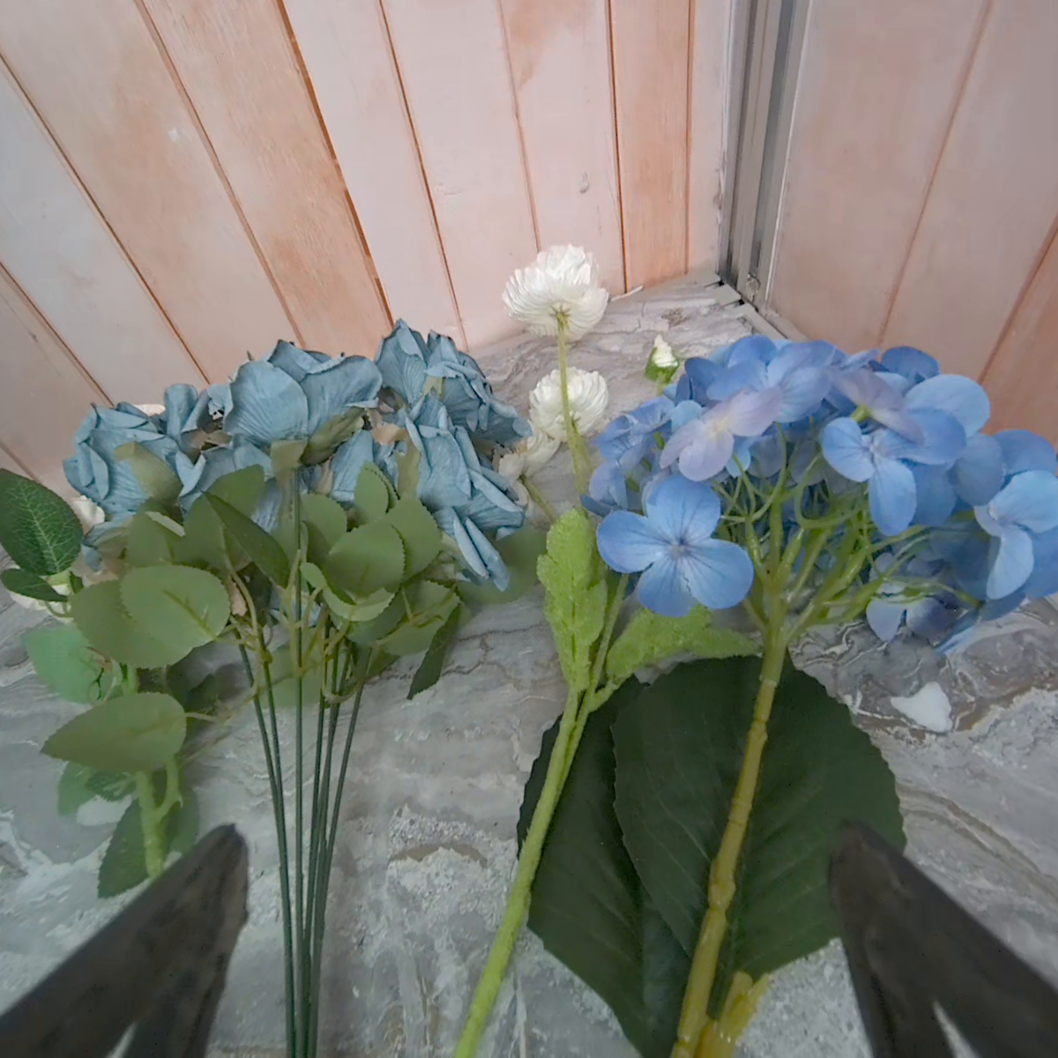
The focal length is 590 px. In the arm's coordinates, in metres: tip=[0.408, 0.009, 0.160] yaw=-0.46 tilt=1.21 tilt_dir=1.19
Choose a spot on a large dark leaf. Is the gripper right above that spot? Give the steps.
Large dark leaf: at (823, 784)
Where the gripper would land: (604, 972)
Error right in the image ≈ 0.084 m
Error up in the image ≈ 0.049 m
Image right, in the arm's axes = (cos(yaw), sin(yaw)) = (cos(-0.46), sin(-0.46)) = (0.896, -0.444)
Image up, in the arm's axes = (-sin(yaw), cos(yaw)) = (0.444, 0.896)
Move = error right × image right + error up × image up = 0.084 × (0.896, -0.444) + 0.049 × (0.444, 0.896) = (0.097, 0.007) m
New position = tip + move = (0.408, 0.009) + (0.097, 0.007) = (0.505, 0.016) m
Length of the move = √(0.097² + 0.007²) = 0.097 m
Lined up (within 0.02 m)? 0.097 ≥ 0.02, so no
